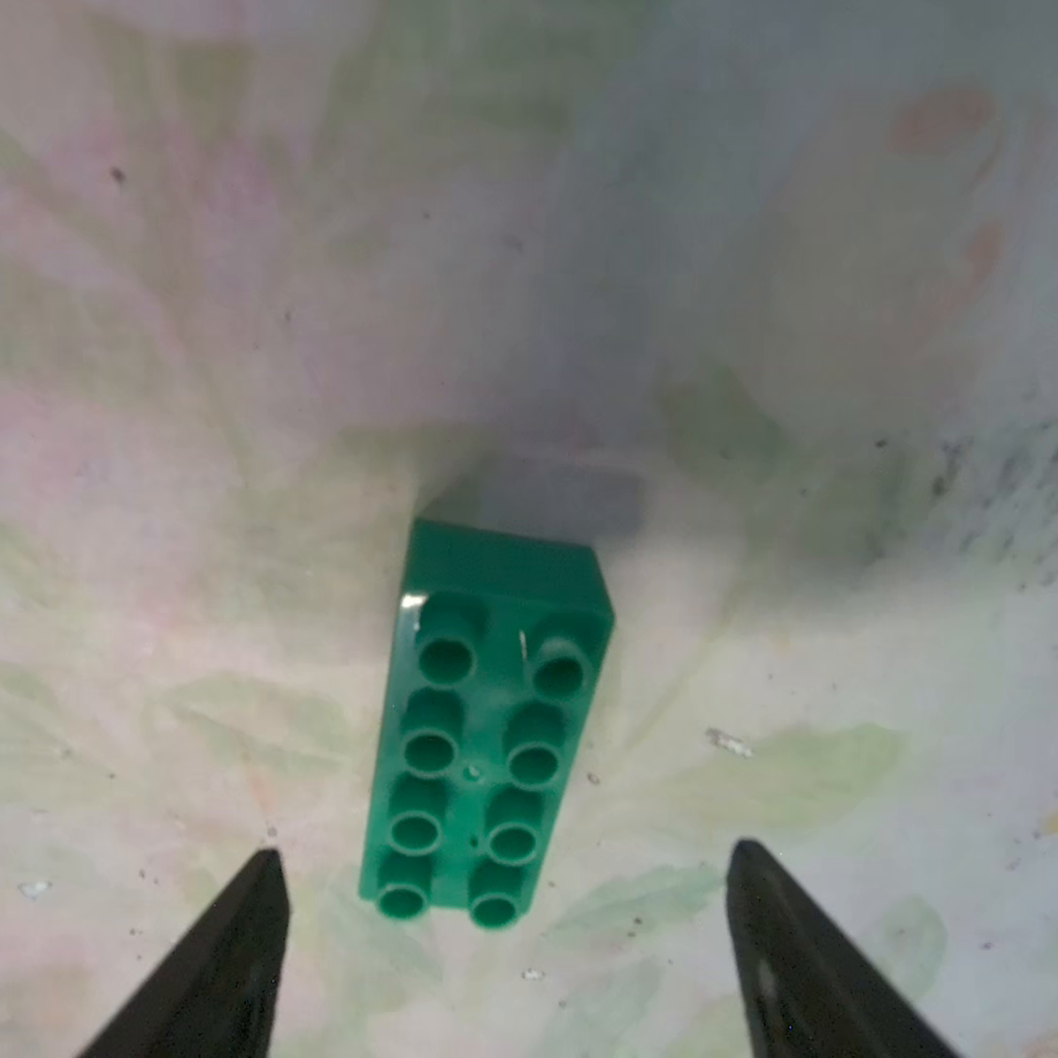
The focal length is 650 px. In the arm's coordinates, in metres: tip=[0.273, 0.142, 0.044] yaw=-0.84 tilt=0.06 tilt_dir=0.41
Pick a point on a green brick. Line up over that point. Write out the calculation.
Green brick: at (495, 732)
Going straight down, the gripper lands at: (494, 829)
Offset right in the image ≈ -0.001 m
Offset up in the image ≈ 0.016 m
Image right, in the arm's axes = (cos(yaw), sin(yaw)) = (cos(-0.84), sin(-0.84)) = (0.667, -0.745)
Image up, in the arm's axes = (-sin(yaw), cos(yaw)) = (0.745, 0.667)
Move = offset right * image right + offset up * image up = -0.001 * (0.667, -0.745) + 0.016 * (0.745, 0.667) = (0.011, 0.011) m
New position = tip + move = (0.273, 0.142) + (0.011, 0.011) = (0.284, 0.153) m
Distance to move = sqrt(0.011^2 + 0.011^2) = 0.016 m
Lined up to begin with (within 0.02 m)? 0.016 < 0.02, so yes
